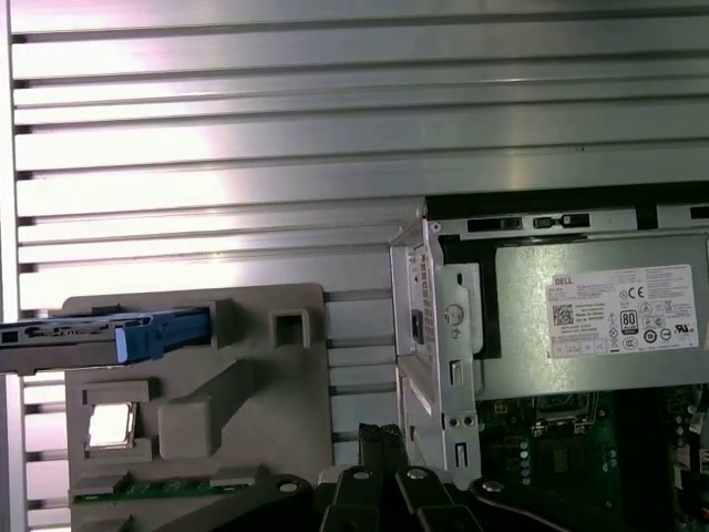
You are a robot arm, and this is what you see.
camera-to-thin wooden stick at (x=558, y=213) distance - not in view
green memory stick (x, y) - (x=165, y=486)
